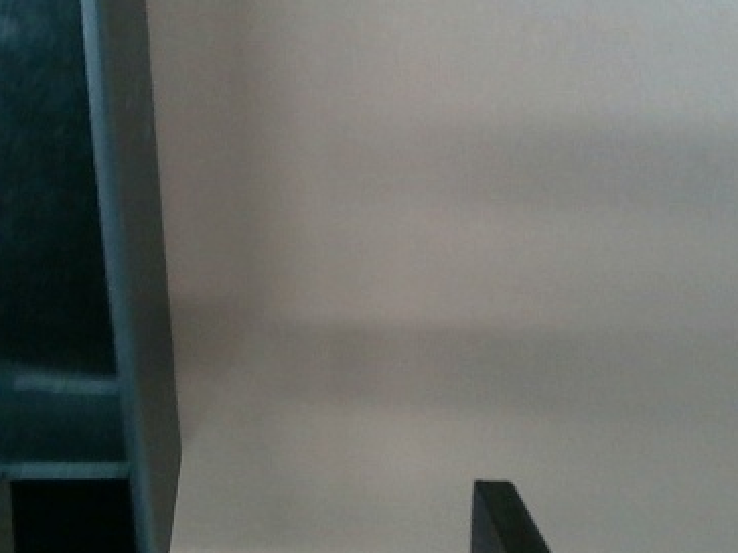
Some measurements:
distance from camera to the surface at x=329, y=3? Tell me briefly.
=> The surface at x=329, y=3 appears at a camera distance of 0.269 meters.
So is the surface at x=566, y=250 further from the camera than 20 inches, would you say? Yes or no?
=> No
